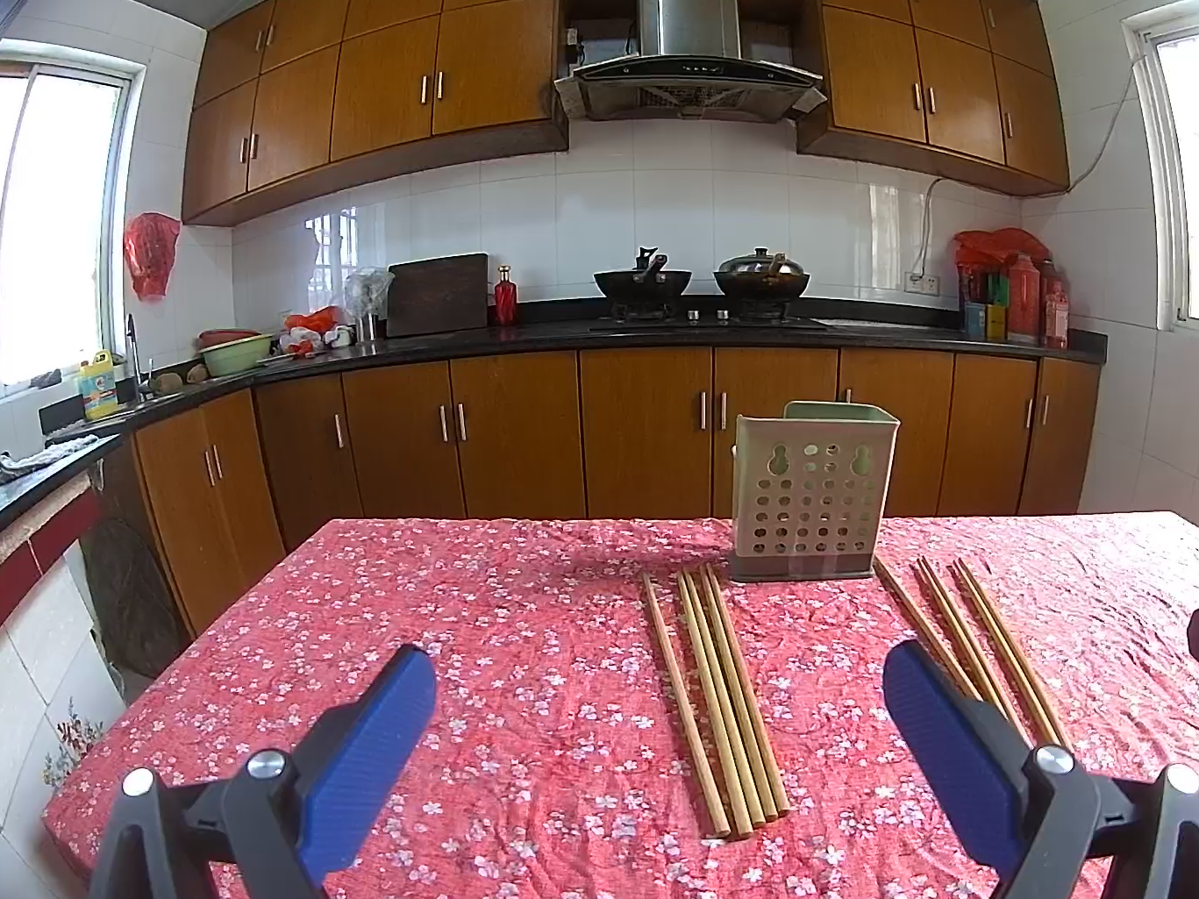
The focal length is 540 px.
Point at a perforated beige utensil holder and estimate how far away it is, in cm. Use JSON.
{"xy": [813, 467], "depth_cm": 40.6}
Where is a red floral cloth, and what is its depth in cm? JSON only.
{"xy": [535, 891], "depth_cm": 18.5}
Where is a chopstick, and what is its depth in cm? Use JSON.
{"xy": [676, 681], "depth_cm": 32.0}
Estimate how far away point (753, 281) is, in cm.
154.3
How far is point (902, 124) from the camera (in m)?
1.36
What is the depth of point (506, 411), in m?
1.46
